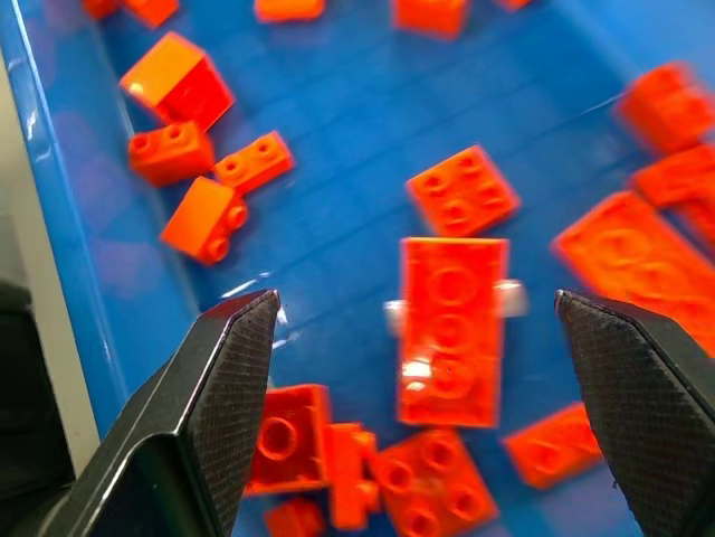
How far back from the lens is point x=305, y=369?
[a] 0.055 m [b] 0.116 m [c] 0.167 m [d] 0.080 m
c
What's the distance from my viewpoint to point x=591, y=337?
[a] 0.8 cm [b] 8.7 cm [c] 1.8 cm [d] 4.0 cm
b
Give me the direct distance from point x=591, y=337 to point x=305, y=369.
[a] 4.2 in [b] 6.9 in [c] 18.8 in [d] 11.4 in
a
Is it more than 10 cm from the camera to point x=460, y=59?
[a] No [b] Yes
b
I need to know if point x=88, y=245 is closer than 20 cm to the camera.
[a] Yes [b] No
a
